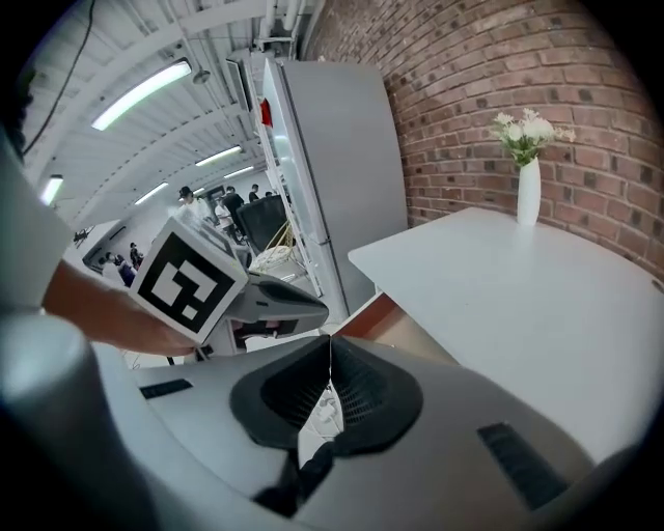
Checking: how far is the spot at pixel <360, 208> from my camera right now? Its depth is about 0.711 m.
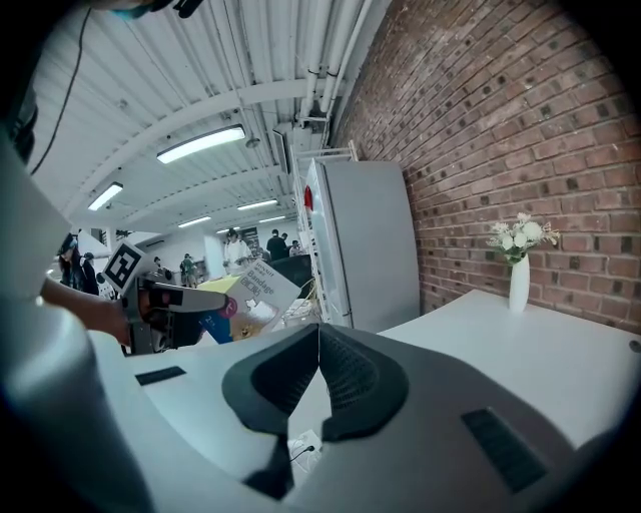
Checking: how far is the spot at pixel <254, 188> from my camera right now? Its depth is about 3.572 m.
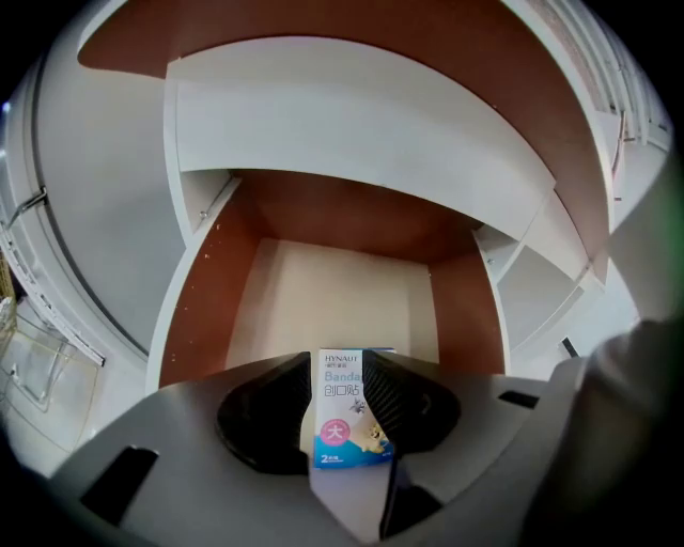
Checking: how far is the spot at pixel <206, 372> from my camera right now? Its depth is about 0.112 m.
